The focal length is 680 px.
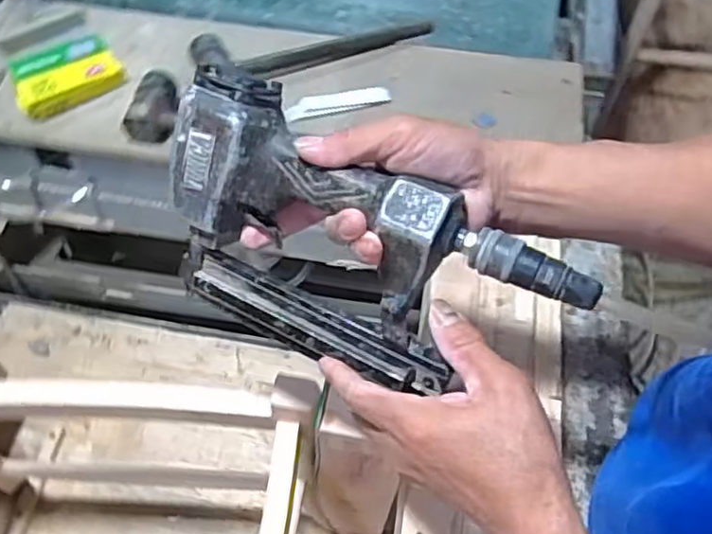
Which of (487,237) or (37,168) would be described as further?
(37,168)

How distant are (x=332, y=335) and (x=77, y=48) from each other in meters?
0.589

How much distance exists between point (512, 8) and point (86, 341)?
89.4 cm

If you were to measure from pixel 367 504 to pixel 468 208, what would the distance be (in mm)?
458

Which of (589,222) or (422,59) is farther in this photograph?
(422,59)

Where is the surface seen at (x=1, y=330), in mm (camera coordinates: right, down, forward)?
(-610, 110, 1134)

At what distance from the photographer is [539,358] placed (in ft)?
2.176

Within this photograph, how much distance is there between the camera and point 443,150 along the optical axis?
0.415m

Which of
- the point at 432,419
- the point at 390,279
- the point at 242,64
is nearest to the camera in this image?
the point at 432,419

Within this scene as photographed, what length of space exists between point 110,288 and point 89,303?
50 millimetres

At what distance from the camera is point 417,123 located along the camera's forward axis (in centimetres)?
41.3

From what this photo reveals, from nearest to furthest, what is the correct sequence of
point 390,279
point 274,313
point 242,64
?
point 390,279, point 274,313, point 242,64

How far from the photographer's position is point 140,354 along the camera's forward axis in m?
1.109

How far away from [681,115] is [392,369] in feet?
5.415

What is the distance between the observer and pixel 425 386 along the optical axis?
44.1cm

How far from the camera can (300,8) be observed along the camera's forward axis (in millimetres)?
1152

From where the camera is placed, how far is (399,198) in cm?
40.4

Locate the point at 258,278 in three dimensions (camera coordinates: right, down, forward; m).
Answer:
(-0.070, 0.008, 0.481)

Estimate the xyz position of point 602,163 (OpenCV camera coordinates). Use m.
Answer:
(0.153, -0.064, 0.435)

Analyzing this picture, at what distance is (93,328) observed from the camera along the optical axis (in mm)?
1133

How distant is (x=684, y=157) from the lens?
16.76 inches

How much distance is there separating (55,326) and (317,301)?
0.824m
